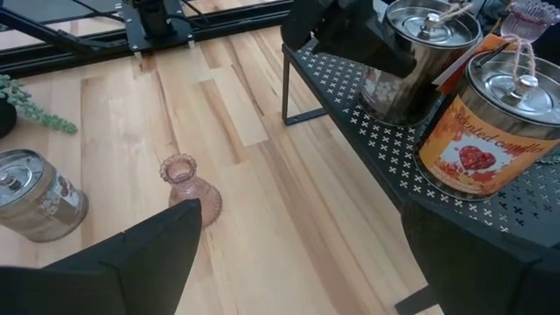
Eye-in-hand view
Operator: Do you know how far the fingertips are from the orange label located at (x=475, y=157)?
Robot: Distance is 16.0 cm.
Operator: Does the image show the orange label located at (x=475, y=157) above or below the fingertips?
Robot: In the image, the orange label located at (x=475, y=157) is above the fingertips.
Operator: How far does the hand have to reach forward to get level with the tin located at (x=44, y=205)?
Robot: The tin located at (x=44, y=205) is 17.1 cm ahead.
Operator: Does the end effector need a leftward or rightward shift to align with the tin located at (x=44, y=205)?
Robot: I'd say left.
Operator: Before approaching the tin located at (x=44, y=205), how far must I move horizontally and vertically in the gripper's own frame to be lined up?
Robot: You'd move 26.4 cm left and 9.8 cm down.
